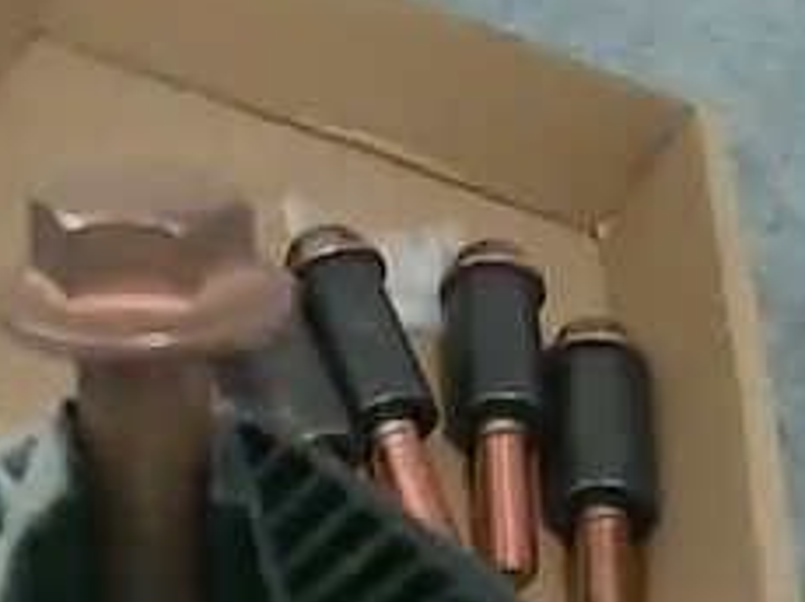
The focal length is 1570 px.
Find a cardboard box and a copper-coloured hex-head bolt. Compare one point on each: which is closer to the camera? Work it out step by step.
Cardboard box: pixel (99, 22), depth ≈ 30.0 cm
Copper-coloured hex-head bolt: pixel (607, 484), depth ≈ 24.4 cm
Depths: 24.4 < 30.0
Closer to the camera: copper-coloured hex-head bolt
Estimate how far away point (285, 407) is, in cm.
24.8
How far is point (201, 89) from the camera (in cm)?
30.8
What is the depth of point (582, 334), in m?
0.269
